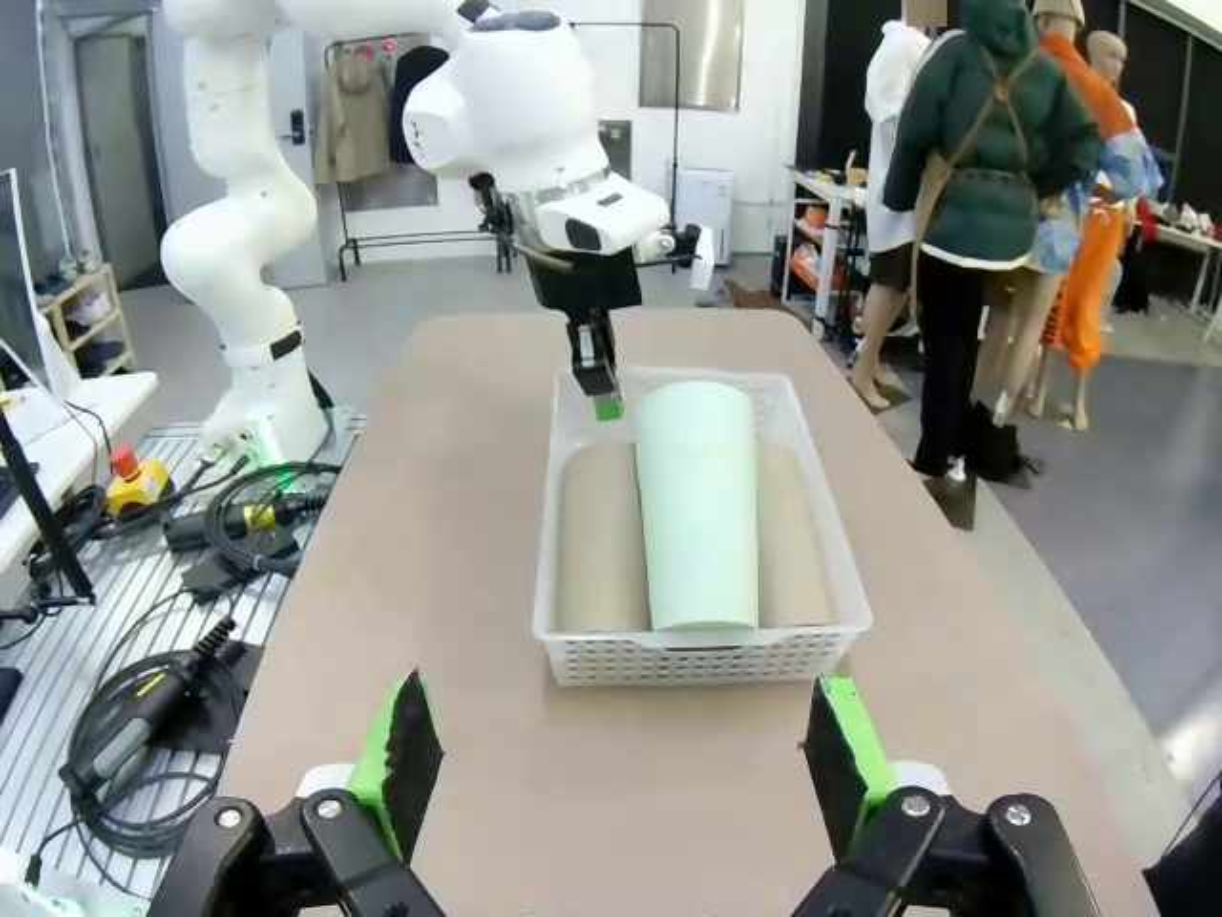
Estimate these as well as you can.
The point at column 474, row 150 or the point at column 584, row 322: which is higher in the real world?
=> The point at column 474, row 150.
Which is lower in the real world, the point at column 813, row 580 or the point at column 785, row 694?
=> The point at column 785, row 694.
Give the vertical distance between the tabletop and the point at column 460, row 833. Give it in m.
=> 0.000 metres.
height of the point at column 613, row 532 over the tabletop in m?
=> 0.084 metres.
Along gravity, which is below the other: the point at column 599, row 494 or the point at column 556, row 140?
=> The point at column 599, row 494.
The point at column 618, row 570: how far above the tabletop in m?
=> 0.074 metres.
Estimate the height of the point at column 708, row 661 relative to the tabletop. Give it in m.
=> 0.035 metres.
